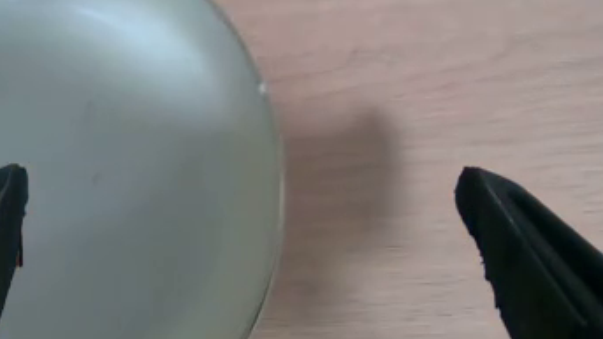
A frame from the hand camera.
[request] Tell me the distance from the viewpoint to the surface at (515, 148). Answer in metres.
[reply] 0.164
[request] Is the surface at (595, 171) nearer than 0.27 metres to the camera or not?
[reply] Yes
